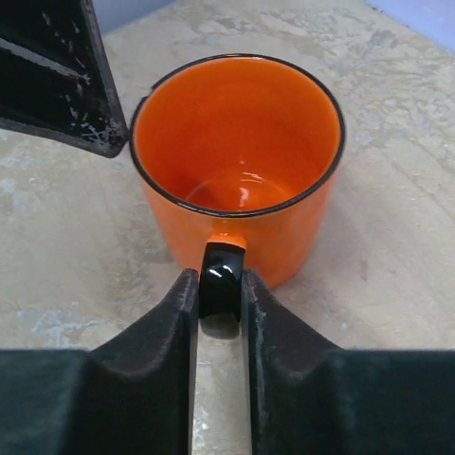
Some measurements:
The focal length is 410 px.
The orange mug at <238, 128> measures 8.5 centimeters across.
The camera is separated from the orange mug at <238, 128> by 21.6 centimeters.
